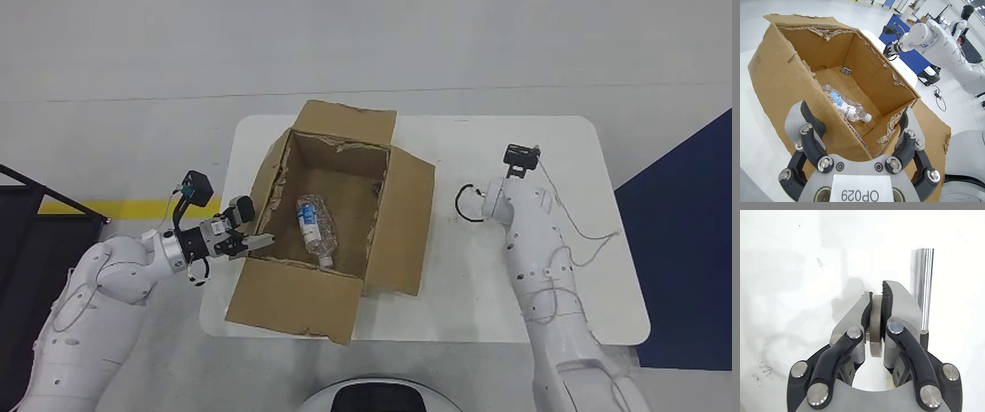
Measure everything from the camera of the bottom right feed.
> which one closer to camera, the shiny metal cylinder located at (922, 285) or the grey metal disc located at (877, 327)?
grey metal disc
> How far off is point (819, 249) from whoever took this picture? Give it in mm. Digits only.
138
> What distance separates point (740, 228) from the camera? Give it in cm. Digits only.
12.8
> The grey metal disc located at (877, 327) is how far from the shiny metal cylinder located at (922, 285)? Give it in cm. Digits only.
8.0
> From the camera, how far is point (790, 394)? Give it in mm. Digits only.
71
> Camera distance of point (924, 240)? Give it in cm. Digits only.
14.1
